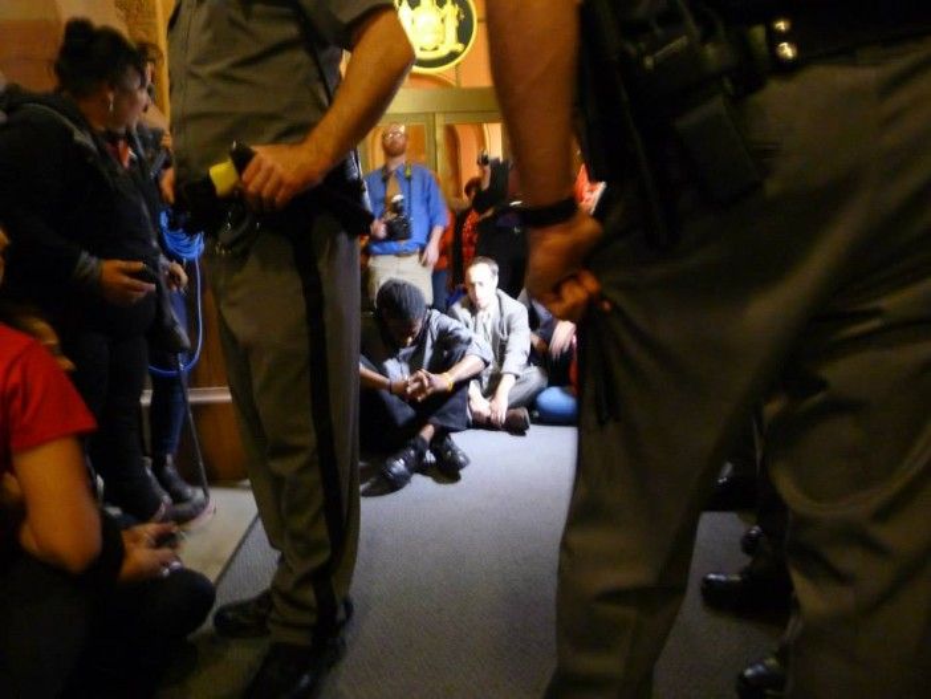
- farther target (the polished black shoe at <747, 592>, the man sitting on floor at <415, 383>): The man sitting on floor
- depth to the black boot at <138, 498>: 2.96 m
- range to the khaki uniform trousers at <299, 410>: 2.17 m
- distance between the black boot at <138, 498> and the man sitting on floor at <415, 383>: 1.33 m
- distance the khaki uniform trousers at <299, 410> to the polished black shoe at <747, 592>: 1.23 m
